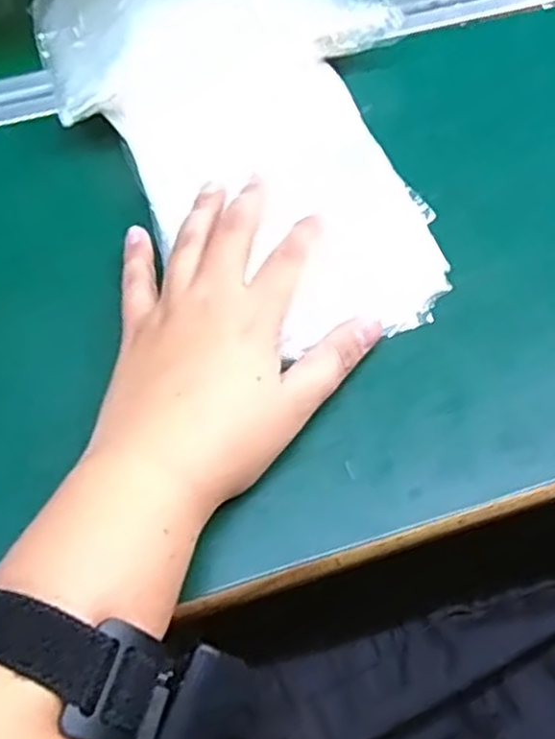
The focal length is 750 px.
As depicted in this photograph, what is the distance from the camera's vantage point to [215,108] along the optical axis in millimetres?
404

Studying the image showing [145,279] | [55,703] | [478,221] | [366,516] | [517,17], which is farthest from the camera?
[517,17]

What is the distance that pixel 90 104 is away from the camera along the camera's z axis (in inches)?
15.77

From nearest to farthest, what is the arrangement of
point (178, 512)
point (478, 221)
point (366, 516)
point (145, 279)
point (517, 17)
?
point (178, 512)
point (366, 516)
point (145, 279)
point (478, 221)
point (517, 17)

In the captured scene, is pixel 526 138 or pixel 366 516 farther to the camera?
pixel 526 138

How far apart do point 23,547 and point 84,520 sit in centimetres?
2.1

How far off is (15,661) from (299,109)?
300 mm

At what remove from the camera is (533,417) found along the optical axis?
33.1cm

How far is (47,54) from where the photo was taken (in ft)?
1.427

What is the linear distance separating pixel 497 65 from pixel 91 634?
1.284 ft

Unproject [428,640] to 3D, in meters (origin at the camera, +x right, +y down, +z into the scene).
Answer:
(0.077, 0.137, 0.378)

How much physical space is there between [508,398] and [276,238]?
130 millimetres

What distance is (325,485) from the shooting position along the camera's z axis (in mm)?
321

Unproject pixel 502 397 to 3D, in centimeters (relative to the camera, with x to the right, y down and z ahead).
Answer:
(10.4, 1.3, 33.7)

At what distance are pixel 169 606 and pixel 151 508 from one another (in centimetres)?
3.5

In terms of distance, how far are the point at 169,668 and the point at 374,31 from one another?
34.8 centimetres

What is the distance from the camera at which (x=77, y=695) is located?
236 millimetres

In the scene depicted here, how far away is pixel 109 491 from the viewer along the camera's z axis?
276mm

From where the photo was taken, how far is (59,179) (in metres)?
0.409

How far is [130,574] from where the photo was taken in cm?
26.1

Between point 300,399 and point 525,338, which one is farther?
point 525,338

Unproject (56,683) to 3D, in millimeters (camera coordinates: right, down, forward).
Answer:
(-66, 94, 234)

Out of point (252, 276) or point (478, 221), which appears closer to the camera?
point (252, 276)
